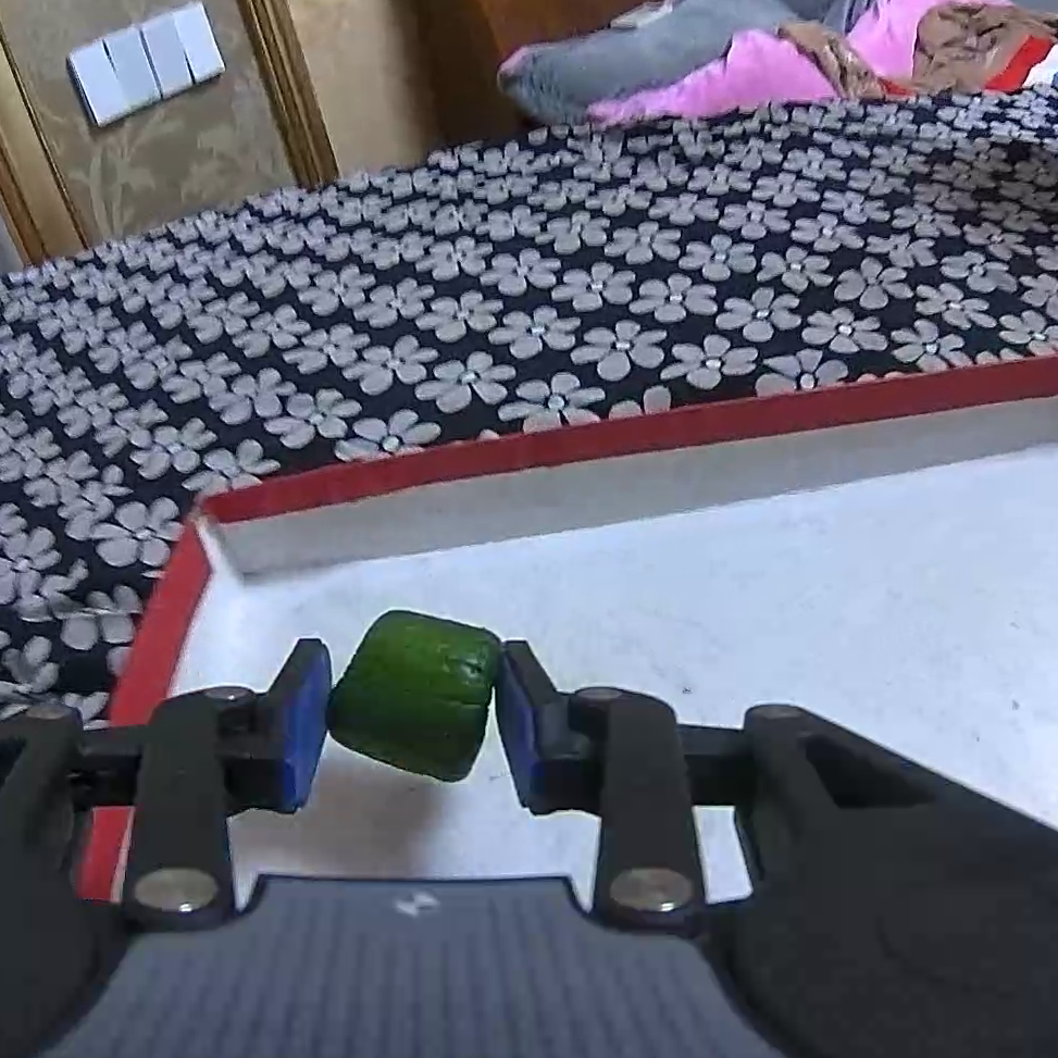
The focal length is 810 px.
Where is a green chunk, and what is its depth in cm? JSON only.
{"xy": [413, 692], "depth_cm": 13.3}
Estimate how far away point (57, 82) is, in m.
0.74
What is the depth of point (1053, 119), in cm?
41.0
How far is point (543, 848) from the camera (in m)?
0.17
